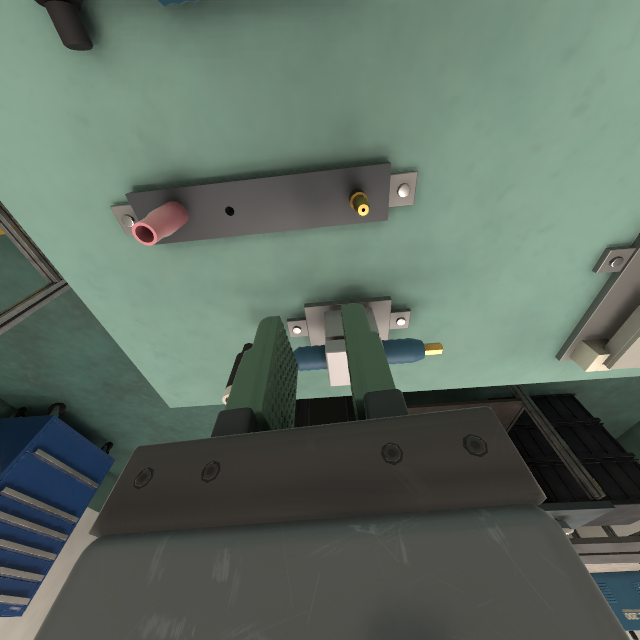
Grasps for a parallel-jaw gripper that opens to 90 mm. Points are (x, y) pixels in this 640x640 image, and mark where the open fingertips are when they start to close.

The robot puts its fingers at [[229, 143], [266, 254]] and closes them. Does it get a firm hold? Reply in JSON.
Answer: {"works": true}

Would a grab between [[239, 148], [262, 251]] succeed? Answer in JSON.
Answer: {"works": true}

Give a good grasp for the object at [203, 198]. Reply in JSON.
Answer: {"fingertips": [[236, 160], [258, 244]]}

